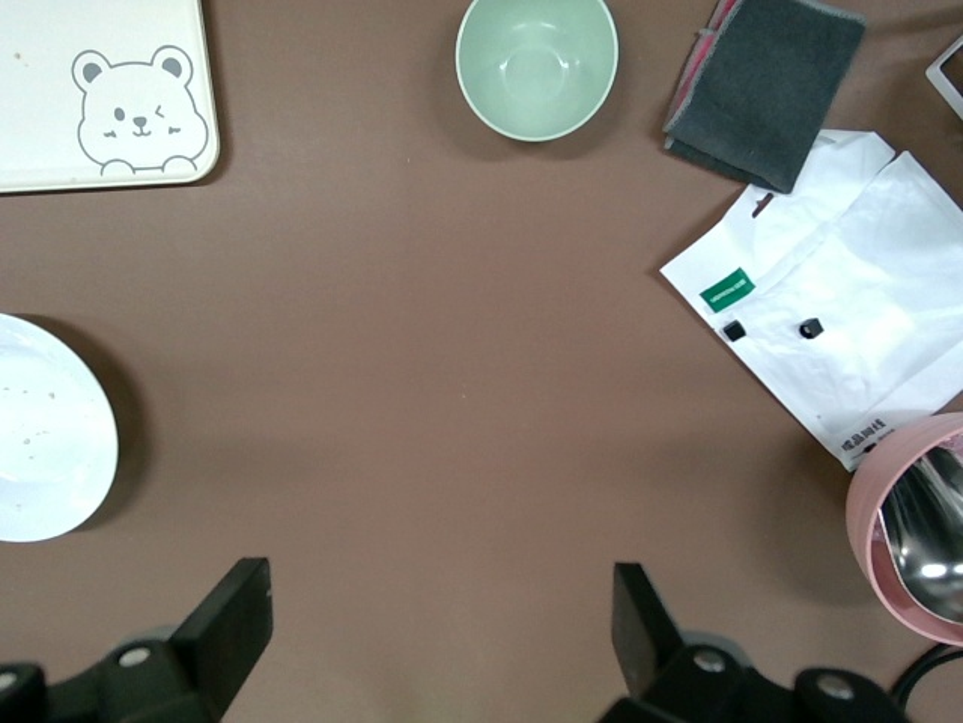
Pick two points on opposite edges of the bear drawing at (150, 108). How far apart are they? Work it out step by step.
Actual span: about 10.1 cm
Opposite edges: (81, 114), (194, 105)
Apparent span = sqrt((194 - 81)^2 + (114 - 105)^2) = 113 px
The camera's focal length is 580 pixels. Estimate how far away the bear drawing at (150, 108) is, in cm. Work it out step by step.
Distance from the camera = focal length * actual span / apparent span = 580 * 10.1 / 113 = 51.8 cm
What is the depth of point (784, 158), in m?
0.47
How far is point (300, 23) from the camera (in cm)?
48.0
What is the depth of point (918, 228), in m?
0.49
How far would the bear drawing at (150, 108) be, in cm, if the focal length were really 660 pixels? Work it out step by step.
Distance from the camera = focal length * actual span / apparent span = 660 * 10.1 / 113 = 59.0 cm
